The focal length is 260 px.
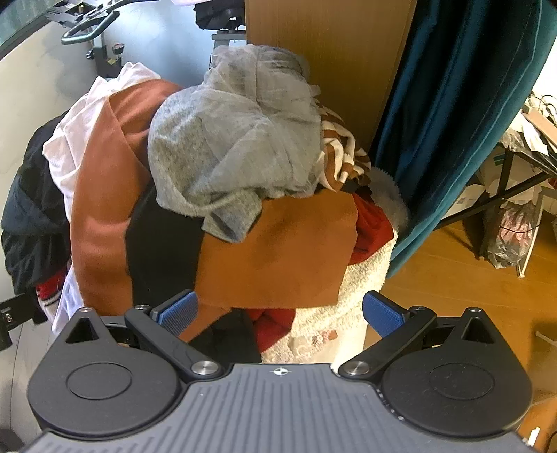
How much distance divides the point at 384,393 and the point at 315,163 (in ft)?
1.070

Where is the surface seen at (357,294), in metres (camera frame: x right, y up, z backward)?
(0.147, -0.121, -0.465)

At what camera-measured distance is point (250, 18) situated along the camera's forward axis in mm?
392

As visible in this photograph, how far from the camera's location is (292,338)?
0.434 meters

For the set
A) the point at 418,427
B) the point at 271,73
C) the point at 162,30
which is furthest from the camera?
the point at 162,30

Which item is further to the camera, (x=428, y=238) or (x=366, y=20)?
(x=428, y=238)

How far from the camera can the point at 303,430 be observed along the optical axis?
38mm

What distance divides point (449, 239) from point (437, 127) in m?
1.015

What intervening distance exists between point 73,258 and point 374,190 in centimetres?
58.6

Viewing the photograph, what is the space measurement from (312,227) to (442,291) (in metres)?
1.010

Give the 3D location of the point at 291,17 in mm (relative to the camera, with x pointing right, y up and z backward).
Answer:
(21, 412, -376)

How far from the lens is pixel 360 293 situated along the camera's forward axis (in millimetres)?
466

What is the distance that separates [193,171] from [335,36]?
386 millimetres

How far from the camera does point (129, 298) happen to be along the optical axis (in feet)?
1.119

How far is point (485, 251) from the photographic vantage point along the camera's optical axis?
1.083 m

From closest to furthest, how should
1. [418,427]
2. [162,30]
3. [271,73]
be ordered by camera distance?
1. [418,427]
2. [271,73]
3. [162,30]

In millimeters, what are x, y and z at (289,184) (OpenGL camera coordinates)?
(12, 57, -320)

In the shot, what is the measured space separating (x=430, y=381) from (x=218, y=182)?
10.84 inches

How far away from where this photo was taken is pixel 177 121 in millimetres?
293

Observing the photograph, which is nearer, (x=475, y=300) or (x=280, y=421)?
(x=280, y=421)

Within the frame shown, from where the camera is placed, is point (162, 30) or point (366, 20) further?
point (162, 30)

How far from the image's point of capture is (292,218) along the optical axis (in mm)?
406

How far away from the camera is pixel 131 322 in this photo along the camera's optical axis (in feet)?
0.246
